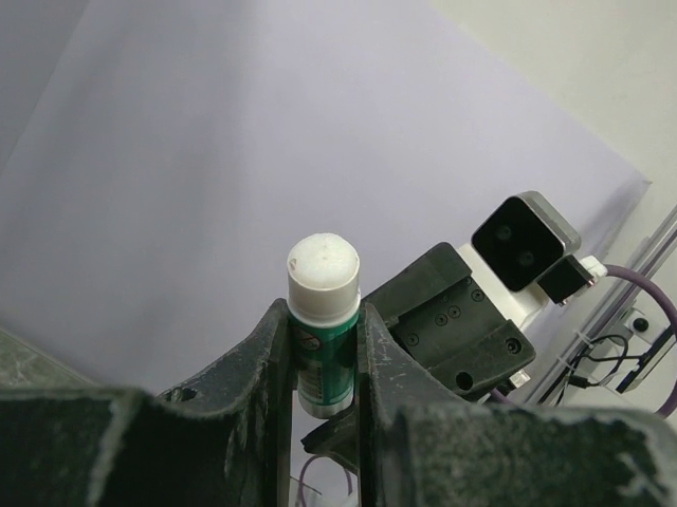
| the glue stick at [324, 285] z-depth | 4 inches |
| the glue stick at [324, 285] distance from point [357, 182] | 28 inches |
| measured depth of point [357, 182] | 32 inches |
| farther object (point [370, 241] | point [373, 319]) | point [370, 241] |
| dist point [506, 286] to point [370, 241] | 23 inches |
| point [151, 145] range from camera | 31 inches |
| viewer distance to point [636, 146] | 34 inches |
